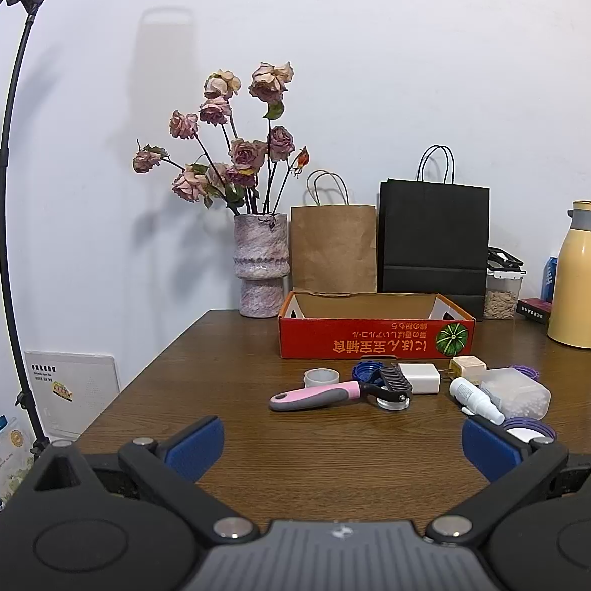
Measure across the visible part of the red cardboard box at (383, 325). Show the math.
Actual span ≈ 32.2 cm
Edges: (278, 324), (473, 326)
Span in pixels = √((473 - 278)² + (326 - 324)²) = 195 px
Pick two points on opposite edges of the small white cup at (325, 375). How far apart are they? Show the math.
Actual span ≈ 4.7 cm
Edges: (304, 379), (338, 374)
Span in pixels = √((338 - 304)² + (379 - 374)²) = 34 px
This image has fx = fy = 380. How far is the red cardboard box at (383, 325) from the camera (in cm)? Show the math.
Distance from the camera = focal length × actual span / span in pixels = 380 × 32.2 / 195 = 62.7 cm
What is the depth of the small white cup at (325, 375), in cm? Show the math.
Distance from the camera = focal length × actual span / span in pixels = 380 × 4.7 / 34 = 52.5 cm
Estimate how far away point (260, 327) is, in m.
0.785
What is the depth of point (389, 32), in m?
0.763
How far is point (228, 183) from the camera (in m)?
0.761
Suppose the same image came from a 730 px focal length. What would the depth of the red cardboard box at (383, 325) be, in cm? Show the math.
Distance from the camera = focal length × actual span / span in pixels = 730 × 32.2 / 195 = 120.5 cm
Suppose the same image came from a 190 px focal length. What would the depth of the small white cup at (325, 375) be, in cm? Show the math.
Distance from the camera = focal length × actual span / span in pixels = 190 × 4.7 / 34 = 26.3 cm
